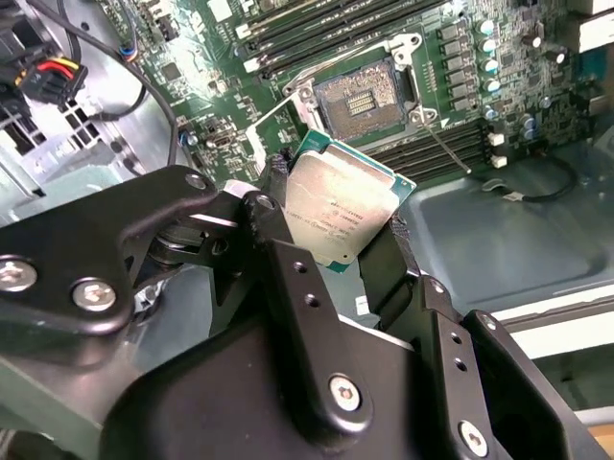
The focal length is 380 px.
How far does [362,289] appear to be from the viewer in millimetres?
266

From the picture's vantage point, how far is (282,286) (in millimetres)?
79

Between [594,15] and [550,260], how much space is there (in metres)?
0.148

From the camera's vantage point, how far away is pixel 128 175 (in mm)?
245

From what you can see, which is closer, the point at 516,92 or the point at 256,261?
the point at 256,261

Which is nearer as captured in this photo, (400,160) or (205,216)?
(205,216)

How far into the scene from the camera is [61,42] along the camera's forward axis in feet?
0.804

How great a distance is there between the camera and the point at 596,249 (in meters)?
0.221

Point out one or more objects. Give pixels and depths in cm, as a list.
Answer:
- cpu [341,210]: 14.6 cm

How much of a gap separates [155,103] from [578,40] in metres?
0.298

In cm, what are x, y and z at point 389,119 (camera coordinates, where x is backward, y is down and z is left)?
(-29.0, -8.3, -6.4)

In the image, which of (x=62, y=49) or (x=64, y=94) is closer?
(x=64, y=94)

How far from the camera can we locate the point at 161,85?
28.1 centimetres

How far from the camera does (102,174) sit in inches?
9.20

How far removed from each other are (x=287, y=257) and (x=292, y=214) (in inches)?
2.36

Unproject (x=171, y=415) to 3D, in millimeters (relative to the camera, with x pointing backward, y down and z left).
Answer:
(-53, 27, 19)

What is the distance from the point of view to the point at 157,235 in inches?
4.02

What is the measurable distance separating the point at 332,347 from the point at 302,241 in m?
0.086
